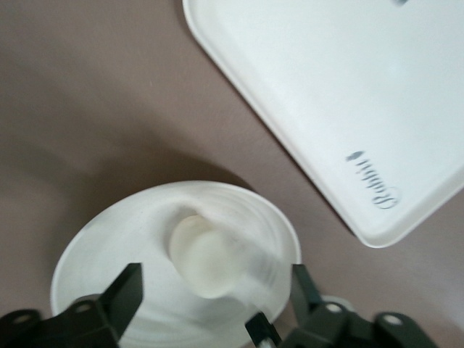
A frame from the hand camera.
the plate at (x=129, y=232) less than 2 inches from the end effector fingertips
Write 1 for yes and 0 for no.
Answer: 0
